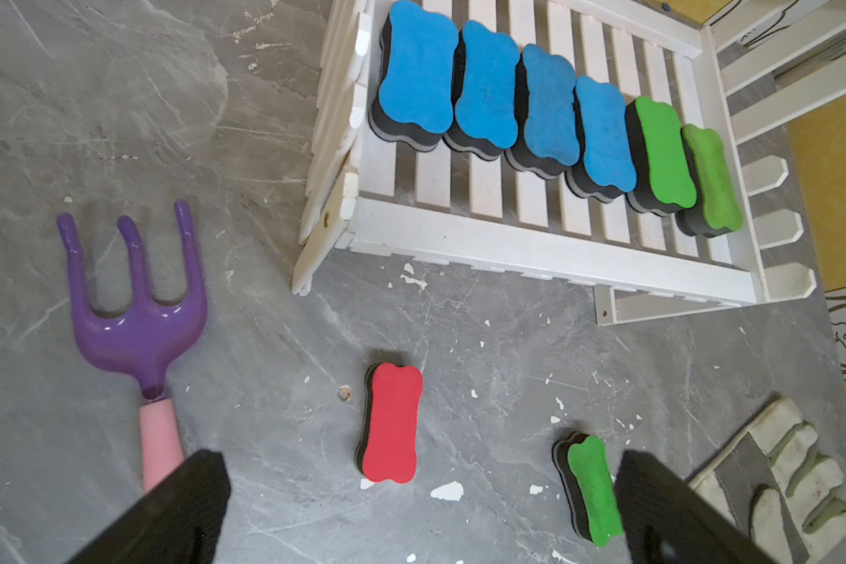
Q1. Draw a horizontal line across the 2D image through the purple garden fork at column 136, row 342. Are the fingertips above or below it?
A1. below

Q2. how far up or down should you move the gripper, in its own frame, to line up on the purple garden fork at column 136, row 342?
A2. down 8.0 centimeters

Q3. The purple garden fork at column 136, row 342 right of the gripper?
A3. no

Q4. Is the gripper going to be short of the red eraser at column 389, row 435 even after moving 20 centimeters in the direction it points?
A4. no

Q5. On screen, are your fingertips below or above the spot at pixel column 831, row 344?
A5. below

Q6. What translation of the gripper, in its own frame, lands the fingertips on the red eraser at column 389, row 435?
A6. left 1.7 centimeters, down 15.0 centimeters, forward 13.3 centimeters

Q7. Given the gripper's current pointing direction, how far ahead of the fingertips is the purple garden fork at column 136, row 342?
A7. about 13.9 centimeters

